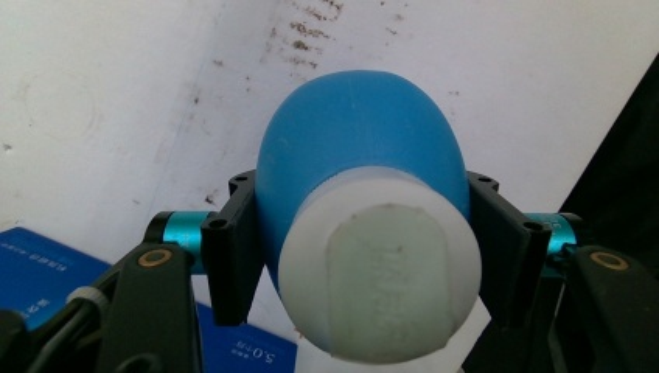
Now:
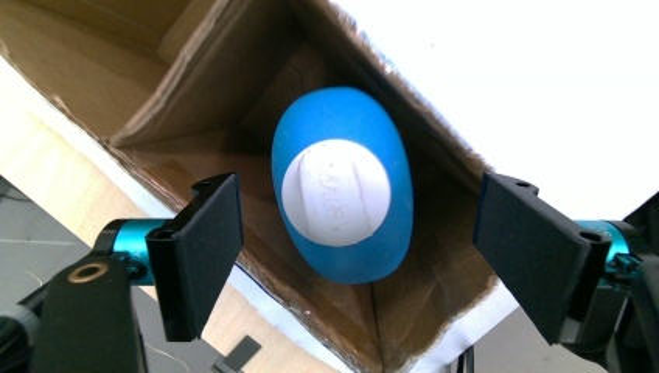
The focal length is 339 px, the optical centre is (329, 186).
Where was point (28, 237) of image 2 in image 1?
out of view
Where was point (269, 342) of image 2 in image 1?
out of view
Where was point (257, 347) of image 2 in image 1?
out of view
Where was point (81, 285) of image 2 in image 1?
on the gripper
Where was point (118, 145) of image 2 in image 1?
out of view
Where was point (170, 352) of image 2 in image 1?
out of view
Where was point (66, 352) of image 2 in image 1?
on the gripper
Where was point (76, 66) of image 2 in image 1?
out of view
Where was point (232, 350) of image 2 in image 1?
out of view
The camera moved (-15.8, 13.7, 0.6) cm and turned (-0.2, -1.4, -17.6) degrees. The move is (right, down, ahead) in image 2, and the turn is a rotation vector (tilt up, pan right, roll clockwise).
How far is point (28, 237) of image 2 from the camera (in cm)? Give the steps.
In image 1: out of view, so can't triangulate
Depth by eye ≈ 111.4 cm
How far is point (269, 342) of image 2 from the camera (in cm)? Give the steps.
In image 1: out of view, so can't triangulate
Depth by eye ≈ 34.3 cm
